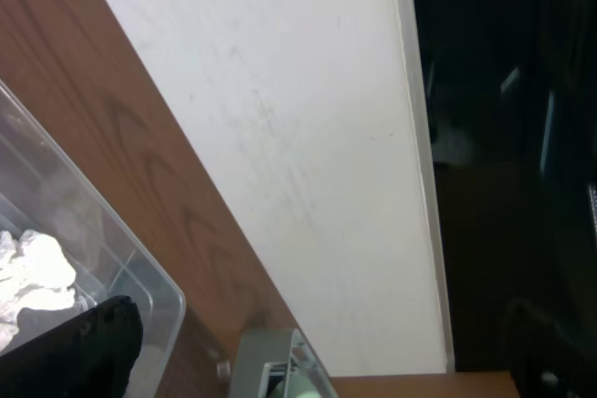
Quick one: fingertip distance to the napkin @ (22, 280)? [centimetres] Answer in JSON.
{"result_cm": 33.6}

